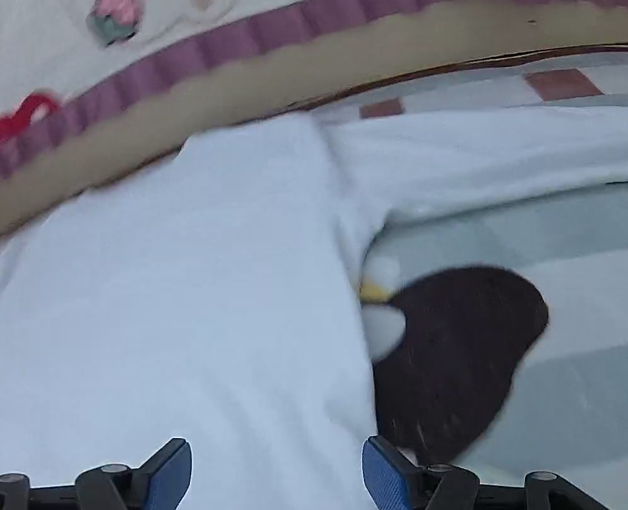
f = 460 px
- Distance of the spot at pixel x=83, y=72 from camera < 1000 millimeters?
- yep
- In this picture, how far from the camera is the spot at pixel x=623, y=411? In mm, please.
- approximately 188 millimeters
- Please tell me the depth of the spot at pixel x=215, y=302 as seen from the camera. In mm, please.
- approximately 327 millimeters
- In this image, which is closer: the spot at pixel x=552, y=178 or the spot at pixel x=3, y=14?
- the spot at pixel x=552, y=178
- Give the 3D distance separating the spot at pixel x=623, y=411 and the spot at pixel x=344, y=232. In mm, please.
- approximately 215 millimeters
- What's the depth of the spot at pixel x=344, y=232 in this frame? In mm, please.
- approximately 334 millimeters
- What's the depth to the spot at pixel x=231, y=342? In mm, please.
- approximately 294 millimeters
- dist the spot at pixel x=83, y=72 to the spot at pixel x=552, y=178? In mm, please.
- approximately 499 millimeters
